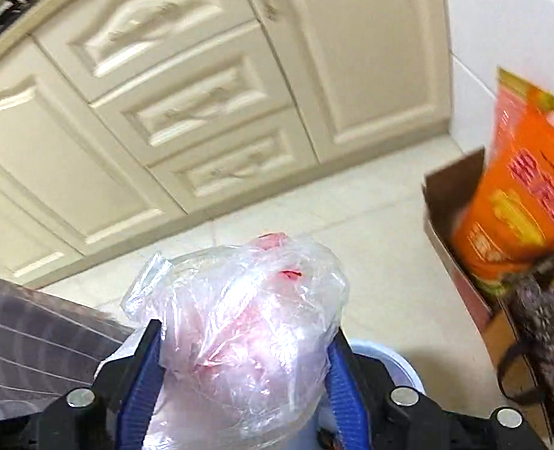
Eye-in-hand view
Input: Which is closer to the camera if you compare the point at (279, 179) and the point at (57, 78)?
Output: point at (57, 78)
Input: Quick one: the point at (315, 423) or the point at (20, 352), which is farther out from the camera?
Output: point at (315, 423)
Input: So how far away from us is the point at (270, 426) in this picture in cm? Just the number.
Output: 9.8
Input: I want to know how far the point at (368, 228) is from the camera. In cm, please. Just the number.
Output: 95.6
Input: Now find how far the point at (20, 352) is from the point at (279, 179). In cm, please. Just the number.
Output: 82.7
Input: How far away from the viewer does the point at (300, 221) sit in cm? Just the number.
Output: 103.3
